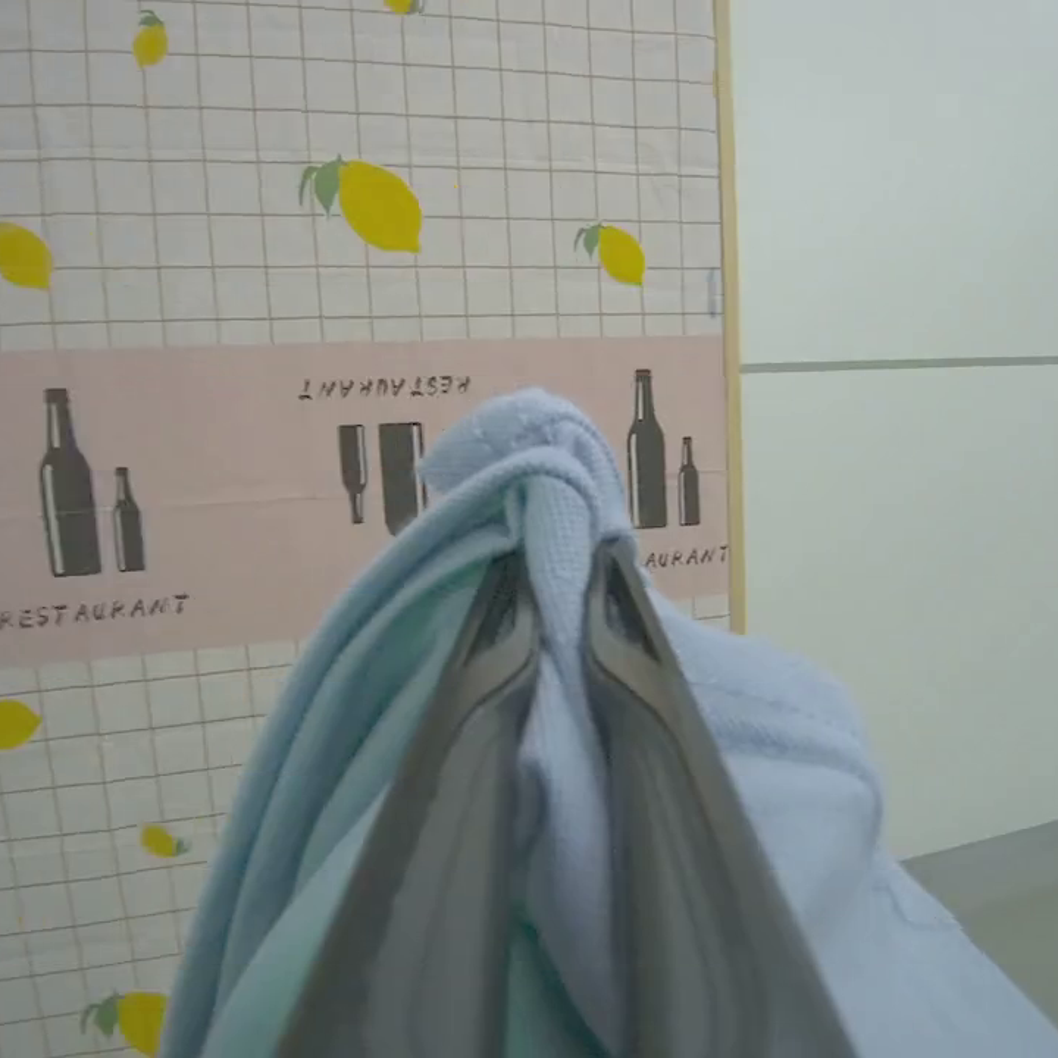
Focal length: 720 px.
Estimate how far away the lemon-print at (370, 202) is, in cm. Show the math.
True size ≈ 11.8 cm
Endpoints: (315, 166), (419, 233)
Size in pixels = √((419 - 315)² + (233 - 166)²) = 124 px
Depth = focal length · true size / size in pixels = 720 · 11.8 / 124 = 68.5 cm
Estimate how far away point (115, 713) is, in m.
0.738
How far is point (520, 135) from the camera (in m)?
0.739
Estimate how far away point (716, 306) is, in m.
0.808
